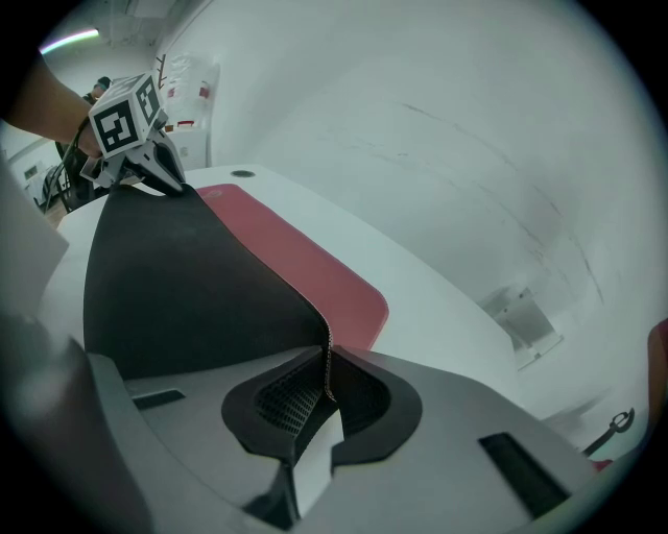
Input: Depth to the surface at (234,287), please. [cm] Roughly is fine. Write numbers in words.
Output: Fourteen centimetres
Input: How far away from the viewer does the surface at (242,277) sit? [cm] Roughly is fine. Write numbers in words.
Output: Fourteen centimetres
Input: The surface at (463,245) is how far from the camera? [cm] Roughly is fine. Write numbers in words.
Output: Thirty-six centimetres
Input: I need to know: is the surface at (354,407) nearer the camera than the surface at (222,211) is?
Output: Yep
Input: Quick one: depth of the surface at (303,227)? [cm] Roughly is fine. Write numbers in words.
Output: Twenty-five centimetres
